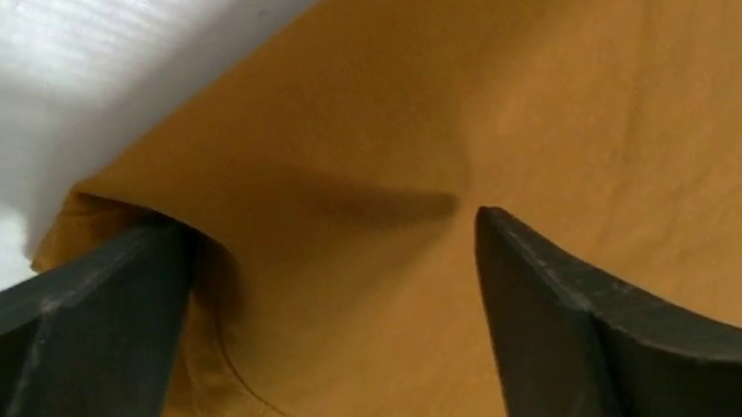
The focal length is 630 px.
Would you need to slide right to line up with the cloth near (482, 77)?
Yes
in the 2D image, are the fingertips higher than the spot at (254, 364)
Yes
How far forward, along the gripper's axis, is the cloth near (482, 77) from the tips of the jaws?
1.4cm
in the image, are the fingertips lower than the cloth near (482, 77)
Yes
